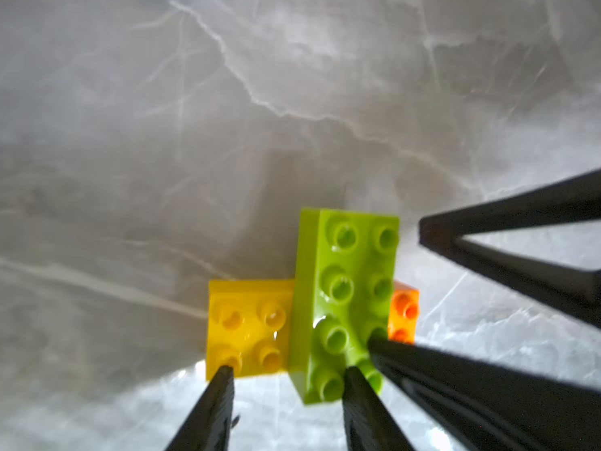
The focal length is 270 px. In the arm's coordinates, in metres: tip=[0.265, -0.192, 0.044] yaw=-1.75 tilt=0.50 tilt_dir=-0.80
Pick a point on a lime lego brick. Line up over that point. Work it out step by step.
Lime lego brick: at (345, 256)
Going straight down, the gripper lands at: (282, 374)
Offset right in the picture ≈ 0.019 m
Offset up in the picture ≈ 0.042 m
Picture right, in the arm's axes = (cos(yaw), sin(yaw)) = (cos(-1.75), sin(-1.75)) = (-0.178, -0.984)
Picture up, in the arm's axes = (-sin(yaw), cos(yaw)) = (0.984, -0.178)
Move = offset right · picture right + offset up · picture up = 0.019 · (-0.178, -0.984) + 0.042 · (0.984, -0.178) = (0.038, -0.026) m
Goal = tip + move = (0.265, -0.192) + (0.038, -0.026) = (0.303, -0.218) m
Length of the move = √(0.038² + (-0.026)²) = 0.046 m
Lined up before moving (within 0.02 m)? 0.046 ≥ 0.02, so no
